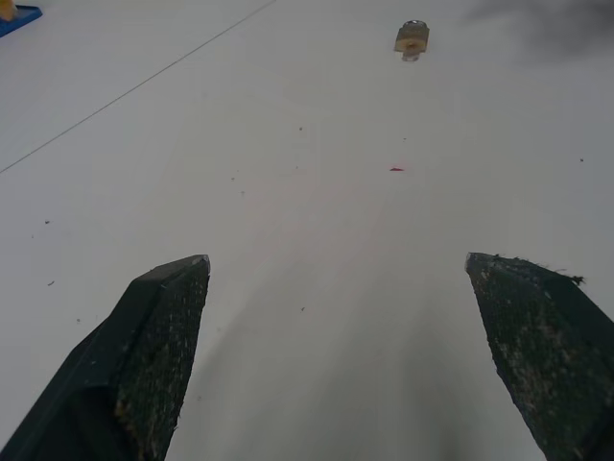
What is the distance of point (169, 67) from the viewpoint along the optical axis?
320 millimetres

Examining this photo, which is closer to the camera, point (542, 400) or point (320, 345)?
point (542, 400)

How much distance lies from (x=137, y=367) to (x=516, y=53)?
0.322 m

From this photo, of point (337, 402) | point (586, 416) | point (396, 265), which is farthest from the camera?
point (396, 265)

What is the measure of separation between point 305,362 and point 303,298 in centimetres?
2.9

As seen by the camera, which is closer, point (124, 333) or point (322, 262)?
point (124, 333)

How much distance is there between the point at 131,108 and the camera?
11.15 inches

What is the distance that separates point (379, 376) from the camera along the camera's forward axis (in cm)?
13.6

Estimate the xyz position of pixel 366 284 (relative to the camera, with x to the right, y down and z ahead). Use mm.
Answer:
(25, 23, 163)

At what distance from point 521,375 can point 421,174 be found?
144 mm

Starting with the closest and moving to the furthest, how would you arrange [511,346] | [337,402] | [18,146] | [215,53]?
[511,346]
[337,402]
[18,146]
[215,53]

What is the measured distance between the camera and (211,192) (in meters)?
0.212

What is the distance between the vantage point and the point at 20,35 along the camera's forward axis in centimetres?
41.8

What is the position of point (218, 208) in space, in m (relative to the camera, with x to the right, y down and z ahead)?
(-0.047, -0.012, 0.203)

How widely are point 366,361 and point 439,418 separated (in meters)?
0.032

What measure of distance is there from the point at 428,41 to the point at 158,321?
300 millimetres

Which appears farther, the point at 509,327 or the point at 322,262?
the point at 322,262

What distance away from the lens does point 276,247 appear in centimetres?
18.2

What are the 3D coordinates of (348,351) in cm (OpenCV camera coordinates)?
(1.6, 4.6, 14.4)

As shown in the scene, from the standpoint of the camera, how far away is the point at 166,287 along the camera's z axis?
0.075 m

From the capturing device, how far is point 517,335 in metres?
0.079

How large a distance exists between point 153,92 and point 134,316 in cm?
27.5

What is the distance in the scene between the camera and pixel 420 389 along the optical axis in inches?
4.98
